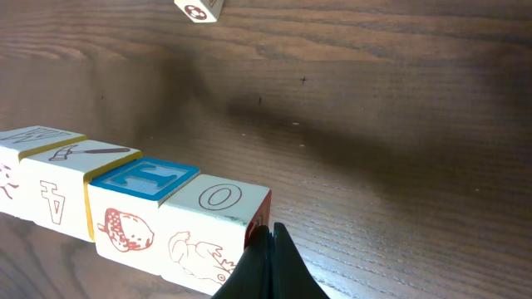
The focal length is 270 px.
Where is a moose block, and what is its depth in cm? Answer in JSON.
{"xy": [60, 169], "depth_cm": 11.0}
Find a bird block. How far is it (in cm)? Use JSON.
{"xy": [211, 215], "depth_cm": 8.9}
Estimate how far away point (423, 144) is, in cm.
16.9
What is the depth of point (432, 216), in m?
0.159
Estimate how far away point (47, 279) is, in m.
0.287
